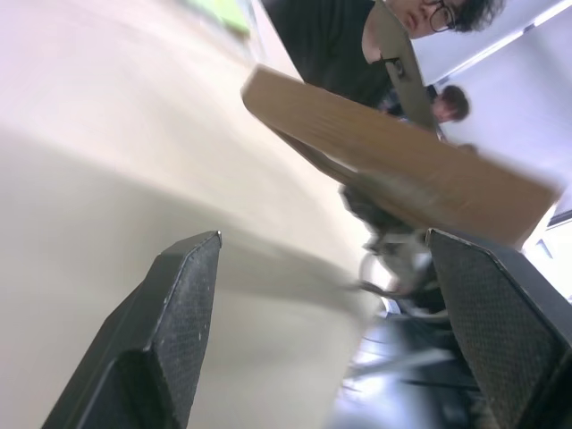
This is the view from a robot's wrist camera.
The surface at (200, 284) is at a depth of 8.2 cm.
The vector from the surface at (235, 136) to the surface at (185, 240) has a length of 25.0 cm.
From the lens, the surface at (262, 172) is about 33.2 cm away.
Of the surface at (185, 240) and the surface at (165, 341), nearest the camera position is the surface at (165, 341).
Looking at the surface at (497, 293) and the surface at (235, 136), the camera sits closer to the surface at (497, 293).
